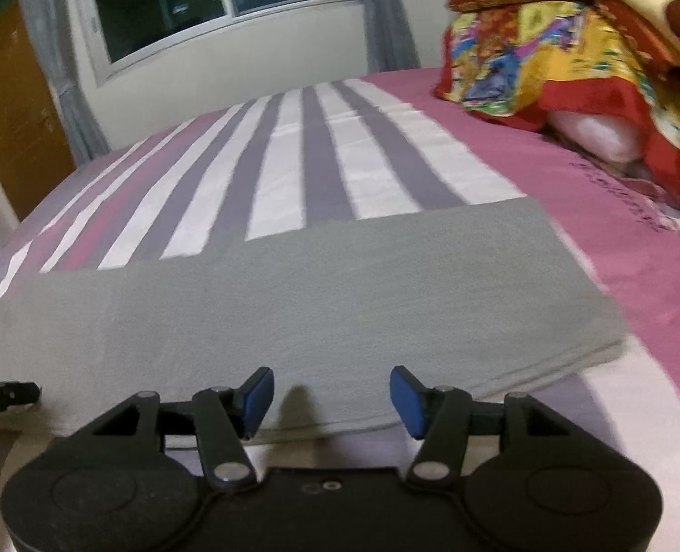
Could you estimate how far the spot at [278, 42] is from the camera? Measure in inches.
approximately 59.9 inches

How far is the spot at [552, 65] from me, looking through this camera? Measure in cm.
approximately 32.9 centimetres

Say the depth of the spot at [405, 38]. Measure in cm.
approximately 149.4 centimetres

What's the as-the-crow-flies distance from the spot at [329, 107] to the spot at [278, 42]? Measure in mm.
approximately 1272 millimetres

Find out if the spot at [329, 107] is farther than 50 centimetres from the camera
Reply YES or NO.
YES

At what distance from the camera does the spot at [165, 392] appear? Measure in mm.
approximately 181 millimetres

